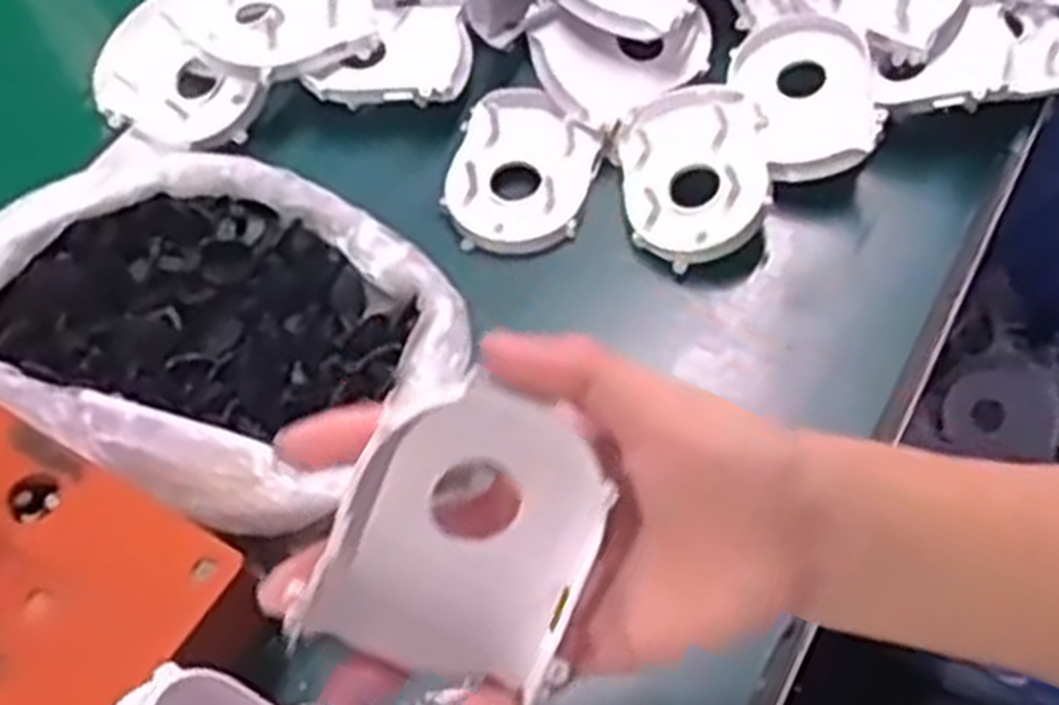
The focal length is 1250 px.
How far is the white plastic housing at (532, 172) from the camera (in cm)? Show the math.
Edge pixels: (522, 88), (522, 256)
Physical size ≈ 7.8 cm
Size in the image = 256 − 88 = 168 px
Distance from the camera = focal length × physical size ÷ size in the image = 1250 × 7.8 ÷ 168 = 58.0 cm
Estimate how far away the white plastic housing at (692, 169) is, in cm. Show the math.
Edge pixels: (682, 89), (682, 275)
Physical size ≈ 8.4 cm
Size in the image = 275 − 89 = 186 px
Distance from the camera = focal length × physical size ÷ size in the image = 1250 × 8.4 ÷ 186 = 56.5 cm
